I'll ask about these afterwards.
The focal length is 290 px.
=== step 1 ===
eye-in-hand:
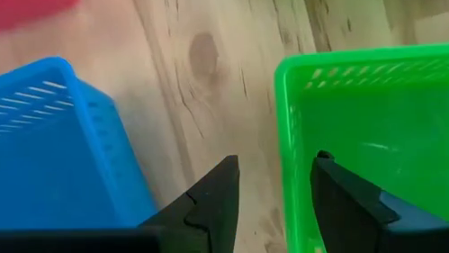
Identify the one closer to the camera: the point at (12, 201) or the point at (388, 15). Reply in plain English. Of the two, the point at (12, 201) and the point at (388, 15), the one nearest the camera is the point at (388, 15).
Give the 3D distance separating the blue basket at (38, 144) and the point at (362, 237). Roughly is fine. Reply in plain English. Measured in 3D, the distance from the blue basket at (38, 144) to the point at (362, 237) is 19 centimeters.
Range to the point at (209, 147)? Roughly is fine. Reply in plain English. The camera sees the point at (209, 147) at a depth of 18 centimeters.
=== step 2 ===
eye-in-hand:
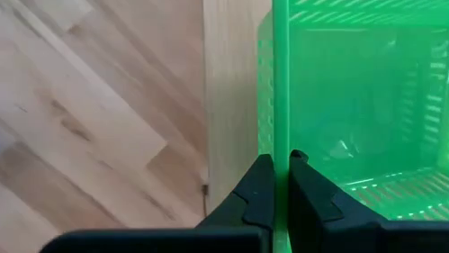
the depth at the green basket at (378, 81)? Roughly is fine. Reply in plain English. The green basket at (378, 81) lies at roughly 20 centimeters from the camera.
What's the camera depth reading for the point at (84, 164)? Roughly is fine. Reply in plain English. Measured from the camera, the point at (84, 164) is 30 centimeters away.
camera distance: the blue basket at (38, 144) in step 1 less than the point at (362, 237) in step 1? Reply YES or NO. NO.
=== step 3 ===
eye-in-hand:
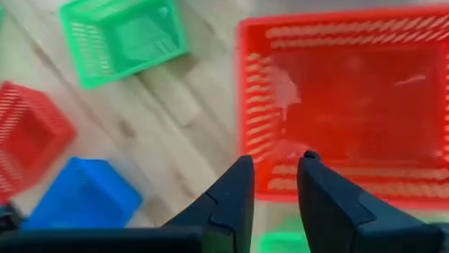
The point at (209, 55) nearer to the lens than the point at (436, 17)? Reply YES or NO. NO.
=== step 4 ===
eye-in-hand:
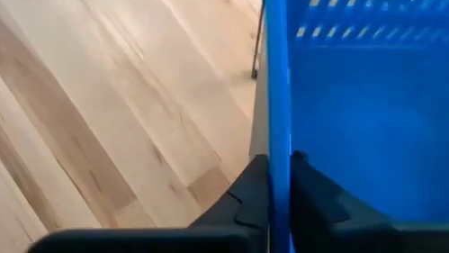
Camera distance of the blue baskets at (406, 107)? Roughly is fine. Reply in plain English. Along the camera's viewing axis, the blue baskets at (406, 107) is 14 centimeters out.
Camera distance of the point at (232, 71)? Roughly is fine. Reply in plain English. The point at (232, 71) lies at roughly 30 centimeters from the camera.
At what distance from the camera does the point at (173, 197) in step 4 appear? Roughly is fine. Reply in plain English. The range from the camera to the point at (173, 197) in step 4 is 29 centimeters.
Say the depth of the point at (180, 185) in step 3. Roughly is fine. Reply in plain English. The camera is separated from the point at (180, 185) in step 3 by 43 centimeters.
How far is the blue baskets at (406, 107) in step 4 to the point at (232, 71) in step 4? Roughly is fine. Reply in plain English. Between the blue baskets at (406, 107) in step 4 and the point at (232, 71) in step 4, the distance is 18 centimeters.
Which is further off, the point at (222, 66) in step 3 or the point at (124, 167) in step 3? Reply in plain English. Between the point at (222, 66) in step 3 and the point at (124, 167) in step 3, the object deeper in the scene is the point at (124, 167) in step 3.
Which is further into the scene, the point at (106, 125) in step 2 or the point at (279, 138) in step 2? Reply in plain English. Between the point at (279, 138) in step 2 and the point at (106, 125) in step 2, the one that lies farther from the camera is the point at (106, 125) in step 2.
